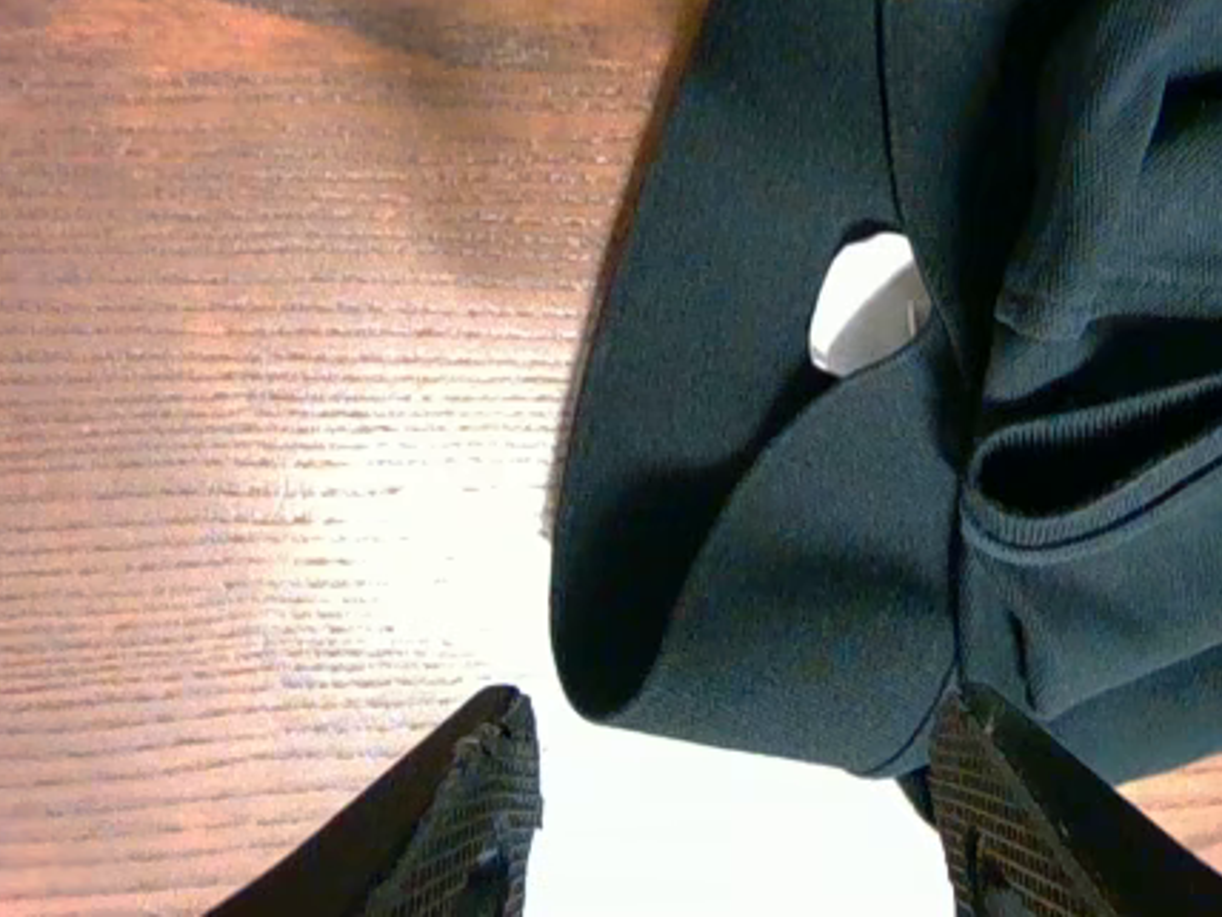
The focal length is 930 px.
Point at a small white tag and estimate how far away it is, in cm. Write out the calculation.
Position in the image: (875, 304)
Opposite edges: (813, 323), (920, 282)
Apparent size = sqrt((920 - 813)^2 + (323 - 282)^2) = 115 px
Physical size: about 2.2 cm
Depth = focal length * physical size / apparent size = 930 * 2.2 / 115 = 17.8 cm
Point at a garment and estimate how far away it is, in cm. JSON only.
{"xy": [1217, 501], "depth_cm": 16.9}
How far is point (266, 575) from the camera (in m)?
0.175
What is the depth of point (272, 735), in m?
0.185
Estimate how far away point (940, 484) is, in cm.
17.9
